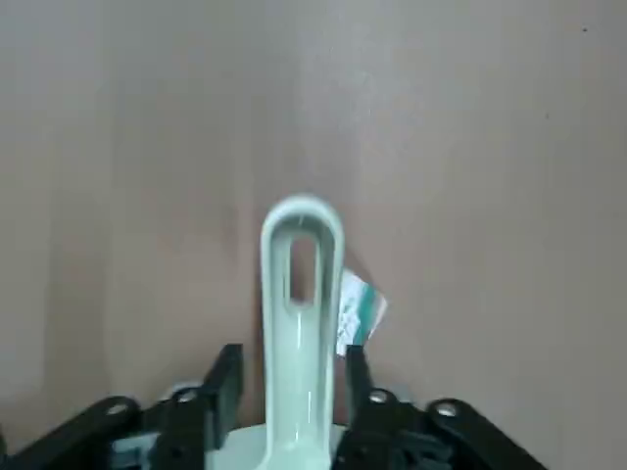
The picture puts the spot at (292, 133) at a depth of 0.23 m.
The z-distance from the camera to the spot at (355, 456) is 0.08 m.
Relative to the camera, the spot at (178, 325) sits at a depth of 0.23 m.
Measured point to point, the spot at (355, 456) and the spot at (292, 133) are 0.19 m apart.
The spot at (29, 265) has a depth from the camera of 0.23 m.
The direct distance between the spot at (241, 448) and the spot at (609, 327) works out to 0.25 m.
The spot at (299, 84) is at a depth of 0.23 m.
